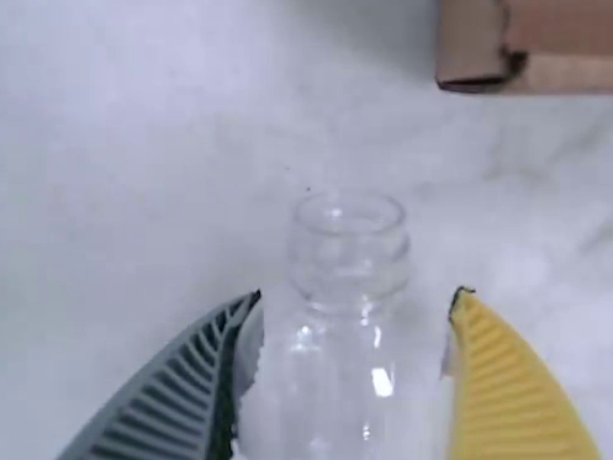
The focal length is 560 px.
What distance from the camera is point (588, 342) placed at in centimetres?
13.4

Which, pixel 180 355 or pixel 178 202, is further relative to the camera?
pixel 178 202

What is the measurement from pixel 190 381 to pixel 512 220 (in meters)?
0.080

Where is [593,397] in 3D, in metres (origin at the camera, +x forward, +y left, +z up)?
(0.137, -0.071, -0.042)

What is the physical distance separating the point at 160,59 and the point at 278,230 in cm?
4.6

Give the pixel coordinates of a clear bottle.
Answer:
(344, 286)

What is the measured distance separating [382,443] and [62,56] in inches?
4.68

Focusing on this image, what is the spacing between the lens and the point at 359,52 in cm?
12.2

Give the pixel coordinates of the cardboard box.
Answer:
(571, 0)

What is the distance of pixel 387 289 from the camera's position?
0.133 m

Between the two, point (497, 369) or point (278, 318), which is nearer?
point (497, 369)

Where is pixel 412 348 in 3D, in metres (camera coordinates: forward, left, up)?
(0.136, -0.026, -0.029)

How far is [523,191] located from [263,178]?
60 mm

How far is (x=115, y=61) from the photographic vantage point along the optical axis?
0.125 meters

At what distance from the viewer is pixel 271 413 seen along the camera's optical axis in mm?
142

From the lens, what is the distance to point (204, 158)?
0.129 meters

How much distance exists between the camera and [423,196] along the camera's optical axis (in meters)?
0.128

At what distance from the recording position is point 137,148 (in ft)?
0.425
